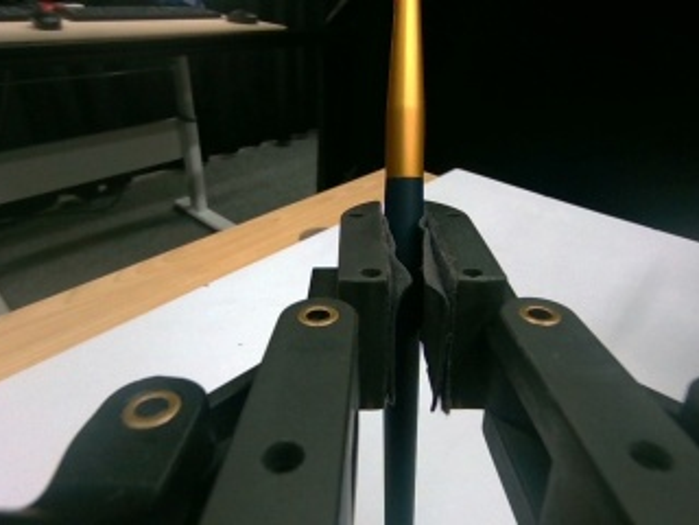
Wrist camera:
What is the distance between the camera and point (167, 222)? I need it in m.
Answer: 1.935m
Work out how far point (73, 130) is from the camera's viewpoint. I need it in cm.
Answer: 171.3cm
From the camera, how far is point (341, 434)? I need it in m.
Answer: 0.053m
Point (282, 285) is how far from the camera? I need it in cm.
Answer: 39.5cm
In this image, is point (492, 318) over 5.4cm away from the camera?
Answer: yep
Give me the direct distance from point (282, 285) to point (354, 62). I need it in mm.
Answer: 1079mm
